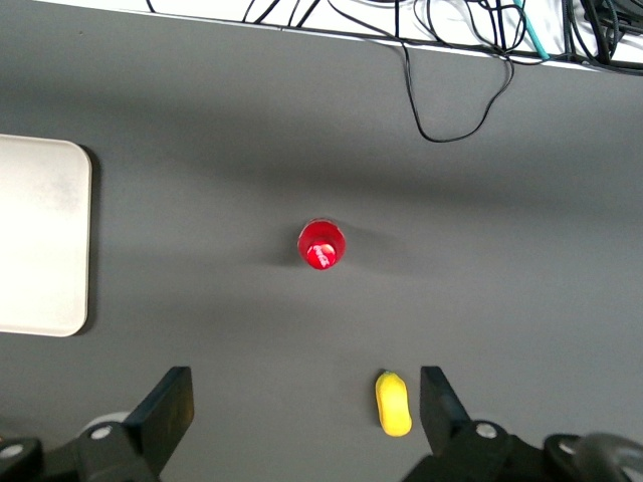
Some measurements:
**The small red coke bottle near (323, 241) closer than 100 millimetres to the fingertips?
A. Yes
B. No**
B

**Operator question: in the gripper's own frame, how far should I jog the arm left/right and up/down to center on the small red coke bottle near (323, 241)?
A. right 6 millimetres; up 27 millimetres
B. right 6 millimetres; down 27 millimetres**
A

